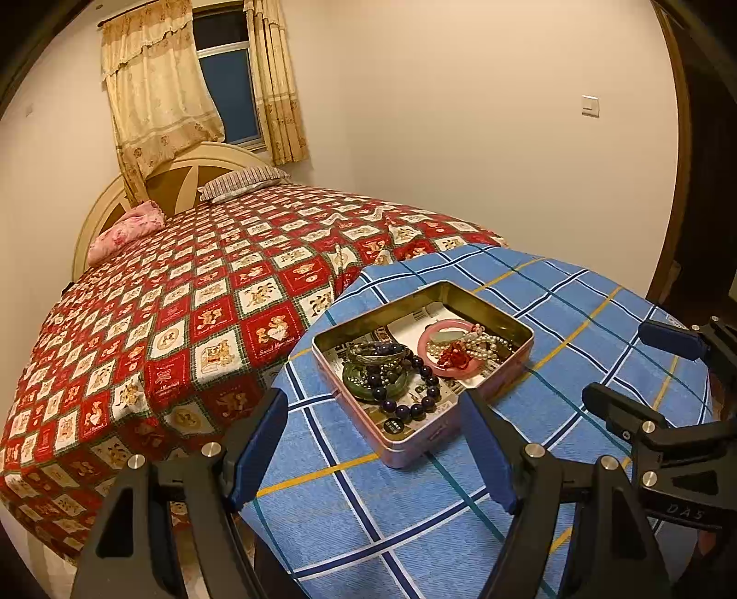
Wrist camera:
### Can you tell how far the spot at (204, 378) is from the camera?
34.7 cm from the camera.

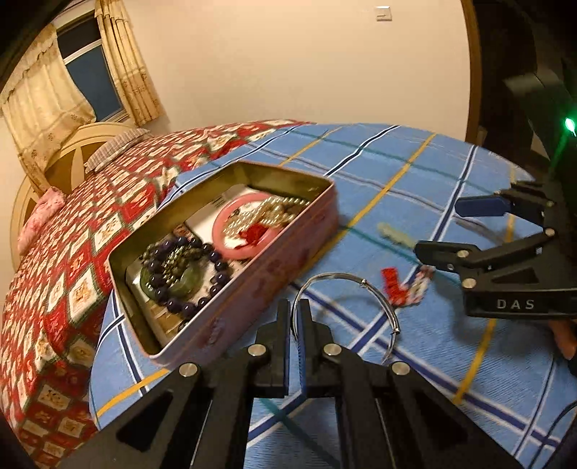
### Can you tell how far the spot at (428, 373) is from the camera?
10.4 cm from the camera.

